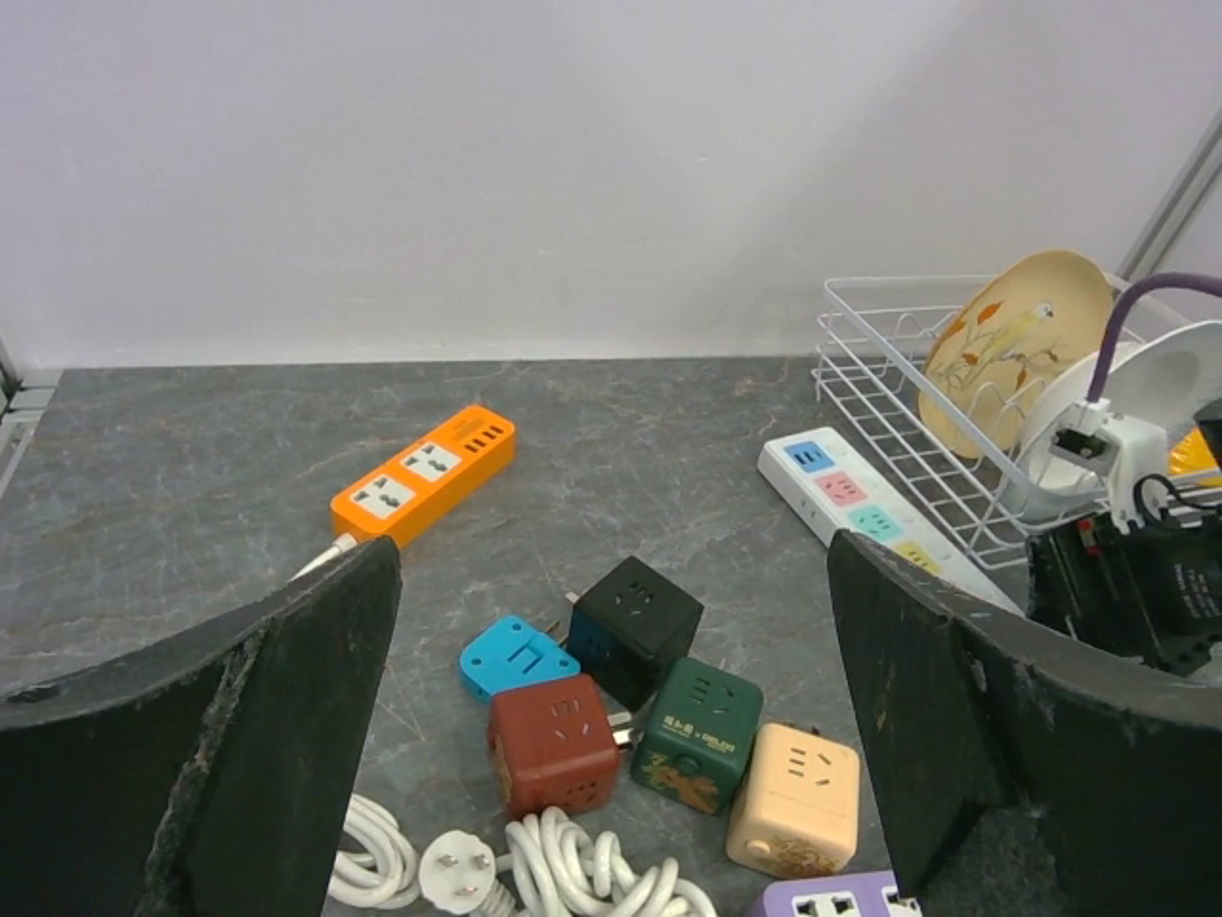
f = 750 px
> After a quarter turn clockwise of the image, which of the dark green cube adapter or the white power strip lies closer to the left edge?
the dark green cube adapter
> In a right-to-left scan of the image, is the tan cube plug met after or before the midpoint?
before
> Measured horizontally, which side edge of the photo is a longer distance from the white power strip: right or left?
left
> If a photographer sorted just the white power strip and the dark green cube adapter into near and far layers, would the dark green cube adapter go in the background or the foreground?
the foreground
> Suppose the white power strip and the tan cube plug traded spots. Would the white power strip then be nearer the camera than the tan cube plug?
yes
